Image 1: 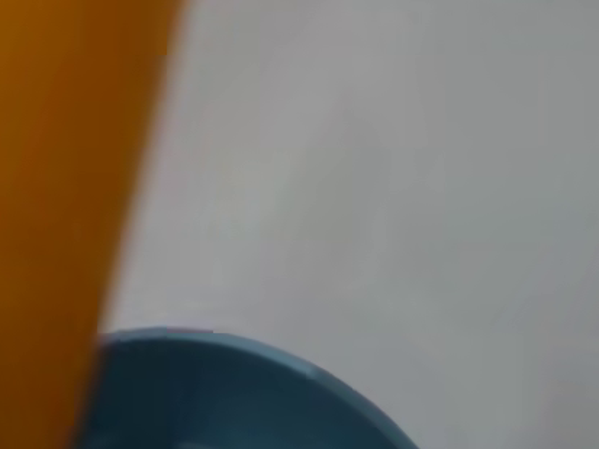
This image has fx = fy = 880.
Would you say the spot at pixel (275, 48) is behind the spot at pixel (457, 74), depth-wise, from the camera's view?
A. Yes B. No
A
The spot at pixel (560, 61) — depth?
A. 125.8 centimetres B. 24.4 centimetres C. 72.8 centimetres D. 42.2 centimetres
D
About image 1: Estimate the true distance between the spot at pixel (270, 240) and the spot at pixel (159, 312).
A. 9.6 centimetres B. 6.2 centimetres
B
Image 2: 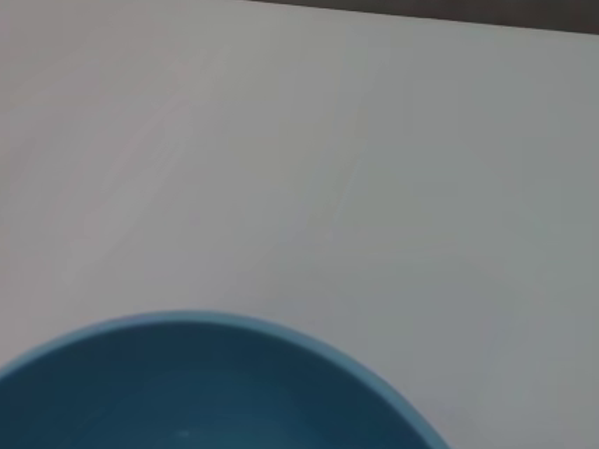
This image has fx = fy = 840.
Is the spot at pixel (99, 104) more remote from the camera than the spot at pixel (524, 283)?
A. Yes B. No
A
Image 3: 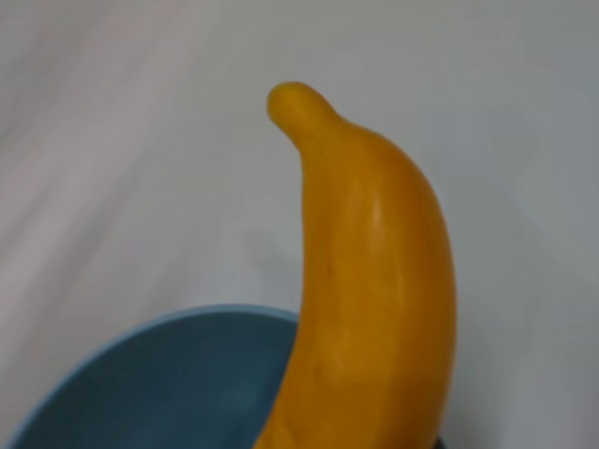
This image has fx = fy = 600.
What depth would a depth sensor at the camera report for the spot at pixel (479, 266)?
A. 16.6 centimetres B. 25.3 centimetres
B
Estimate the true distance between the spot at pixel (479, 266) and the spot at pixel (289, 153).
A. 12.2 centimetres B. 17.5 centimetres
A
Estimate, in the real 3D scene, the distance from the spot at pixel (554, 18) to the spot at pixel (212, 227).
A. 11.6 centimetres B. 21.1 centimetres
B
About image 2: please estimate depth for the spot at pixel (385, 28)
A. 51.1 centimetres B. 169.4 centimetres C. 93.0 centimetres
A
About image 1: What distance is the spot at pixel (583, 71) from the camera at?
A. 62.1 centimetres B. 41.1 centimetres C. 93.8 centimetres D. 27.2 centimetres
B
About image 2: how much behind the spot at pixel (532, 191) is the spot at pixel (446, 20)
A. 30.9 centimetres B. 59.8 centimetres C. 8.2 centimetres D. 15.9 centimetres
D
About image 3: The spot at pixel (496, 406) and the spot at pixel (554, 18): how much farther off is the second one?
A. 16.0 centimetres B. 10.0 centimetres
B
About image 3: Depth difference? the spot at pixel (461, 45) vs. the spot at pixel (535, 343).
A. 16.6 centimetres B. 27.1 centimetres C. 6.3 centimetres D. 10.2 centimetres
D
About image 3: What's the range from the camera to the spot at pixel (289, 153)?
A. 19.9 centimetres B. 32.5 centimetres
B
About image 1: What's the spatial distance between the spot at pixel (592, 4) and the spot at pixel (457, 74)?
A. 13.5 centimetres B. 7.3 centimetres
B
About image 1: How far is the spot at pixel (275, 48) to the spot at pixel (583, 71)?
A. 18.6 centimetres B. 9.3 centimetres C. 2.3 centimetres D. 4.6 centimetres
A
